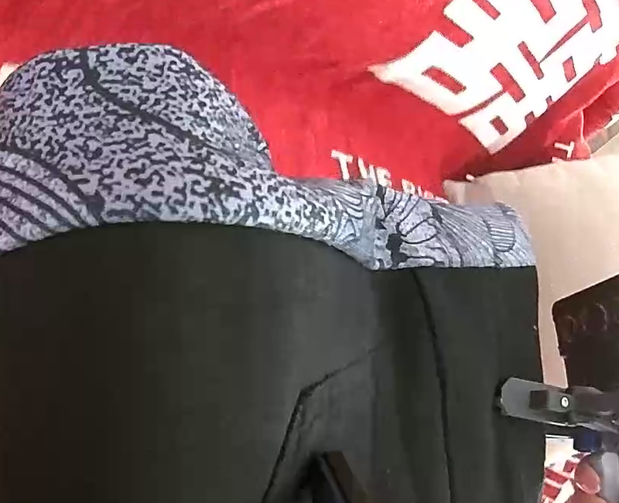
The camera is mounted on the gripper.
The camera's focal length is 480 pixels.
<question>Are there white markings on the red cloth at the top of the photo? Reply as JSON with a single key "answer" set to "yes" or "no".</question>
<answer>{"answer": "yes"}</answer>
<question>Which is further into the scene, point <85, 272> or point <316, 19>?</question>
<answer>Point <316, 19></answer>
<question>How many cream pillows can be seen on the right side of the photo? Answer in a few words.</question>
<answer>Just one</answer>
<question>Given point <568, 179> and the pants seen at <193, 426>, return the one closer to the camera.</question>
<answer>The pants seen at <193, 426></answer>
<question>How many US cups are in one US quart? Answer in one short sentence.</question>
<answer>There are four US cups in one US quart.</answer>
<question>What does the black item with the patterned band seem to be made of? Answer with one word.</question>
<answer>Fabric</answer>
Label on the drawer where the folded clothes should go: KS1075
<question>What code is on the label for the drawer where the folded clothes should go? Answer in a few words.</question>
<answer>Code KS1075</answer>
